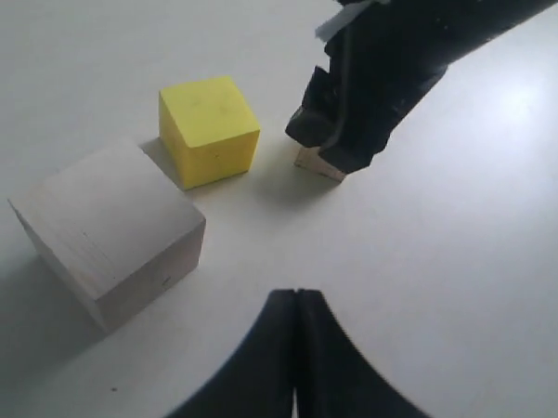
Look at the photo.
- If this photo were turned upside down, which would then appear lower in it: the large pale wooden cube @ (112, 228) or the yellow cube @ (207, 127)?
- the yellow cube
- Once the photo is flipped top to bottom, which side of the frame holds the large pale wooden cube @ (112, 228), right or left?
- left
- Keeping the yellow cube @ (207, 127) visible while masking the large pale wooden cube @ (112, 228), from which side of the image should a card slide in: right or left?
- left
